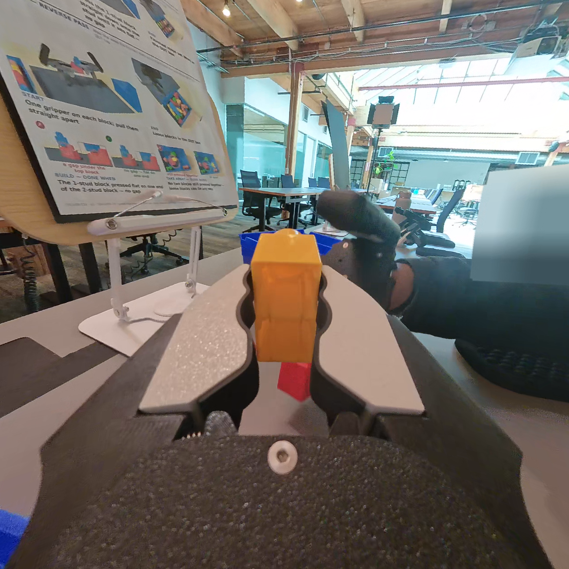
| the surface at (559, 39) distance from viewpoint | 298 cm |
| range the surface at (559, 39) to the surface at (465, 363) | 507 cm |
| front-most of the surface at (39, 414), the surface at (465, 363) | the surface at (39, 414) |
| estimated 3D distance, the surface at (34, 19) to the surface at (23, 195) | 18 cm |
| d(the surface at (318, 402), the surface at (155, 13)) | 56 cm |
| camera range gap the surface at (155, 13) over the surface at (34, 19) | 12 cm |
